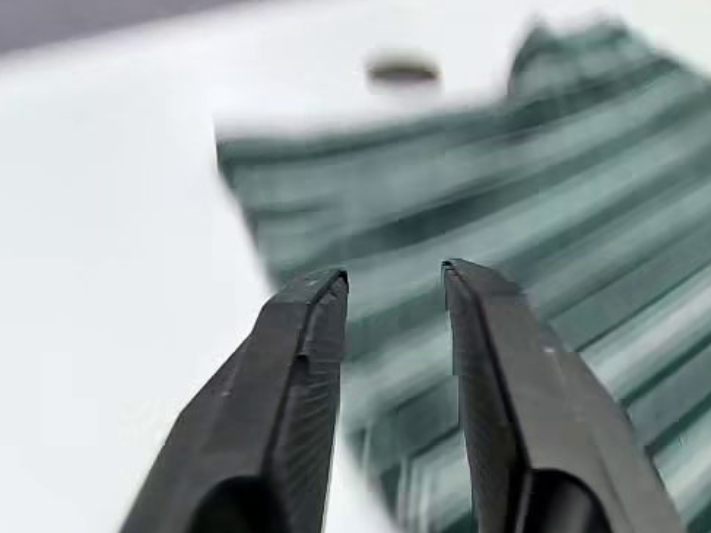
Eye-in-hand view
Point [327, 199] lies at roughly 26 centimetres from the camera.
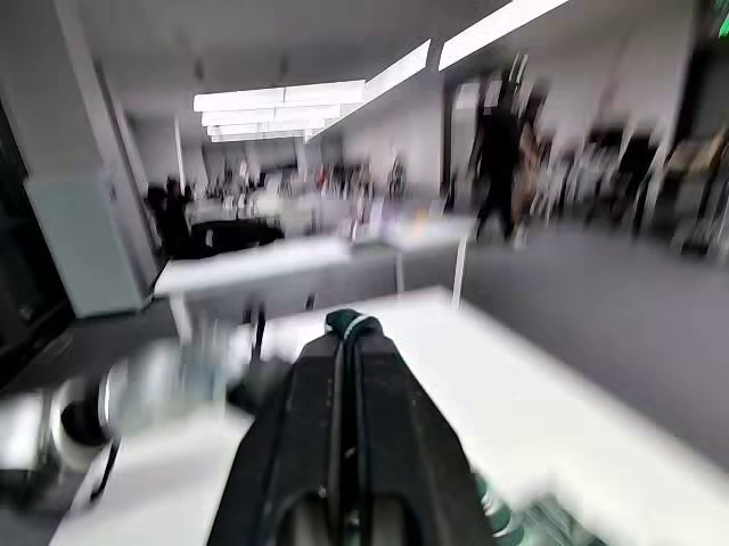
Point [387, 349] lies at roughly 8 centimetres from the camera.
